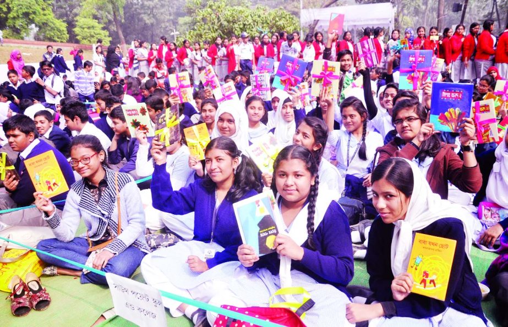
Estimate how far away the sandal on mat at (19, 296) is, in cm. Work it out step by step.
Edges: (16, 275), (22, 316)
Physical span ≈ 30.8 cm
Span in the image = √((22 − 16)² + (316 − 275)²) = 41 px
Focal length ≈ 380 px
Distance from the camera = focal length × physical span / span in the image = 380 × 30.8 / 41 = 285.5 cm
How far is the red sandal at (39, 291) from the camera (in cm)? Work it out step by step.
Edges: (31, 272), (42, 310)
Physical span ≈ 30.1 cm
Span in the image = √((42 − 31)² + (310 − 272)²) = 40 px
Distance from the camera = focal length × physical span / span in the image = 380 × 30.1 / 40 = 285.9 cm
